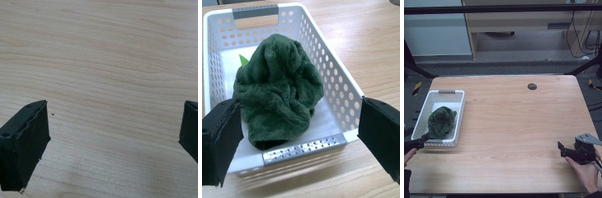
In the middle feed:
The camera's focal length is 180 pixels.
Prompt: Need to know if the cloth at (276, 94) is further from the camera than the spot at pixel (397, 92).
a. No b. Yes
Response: a

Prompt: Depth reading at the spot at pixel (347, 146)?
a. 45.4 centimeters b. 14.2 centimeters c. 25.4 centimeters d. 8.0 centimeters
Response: c

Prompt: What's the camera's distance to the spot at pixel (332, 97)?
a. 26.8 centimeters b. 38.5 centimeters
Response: a

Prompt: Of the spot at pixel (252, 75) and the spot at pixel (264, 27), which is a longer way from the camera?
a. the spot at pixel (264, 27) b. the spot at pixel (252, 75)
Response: a

